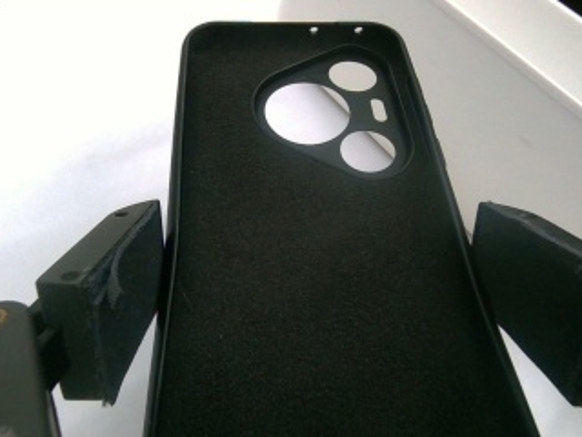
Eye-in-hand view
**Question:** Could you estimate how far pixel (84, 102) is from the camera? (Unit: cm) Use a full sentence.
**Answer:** In camera coordinates, pixel (84, 102) has a depth of 21.0 centimetres.

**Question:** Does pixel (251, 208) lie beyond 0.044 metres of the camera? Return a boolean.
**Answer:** True

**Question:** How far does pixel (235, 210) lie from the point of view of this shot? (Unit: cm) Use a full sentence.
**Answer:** The distance between the lens and pixel (235, 210) is 9.9 centimetres.

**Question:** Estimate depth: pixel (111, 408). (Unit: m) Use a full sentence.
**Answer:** The depth of pixel (111, 408) is 0.138 metres.

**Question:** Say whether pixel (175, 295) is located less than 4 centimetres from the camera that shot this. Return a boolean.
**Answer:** False

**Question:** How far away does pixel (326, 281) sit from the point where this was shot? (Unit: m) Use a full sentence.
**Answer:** Pixel (326, 281) has a depth from the camera of 0.093 metres.

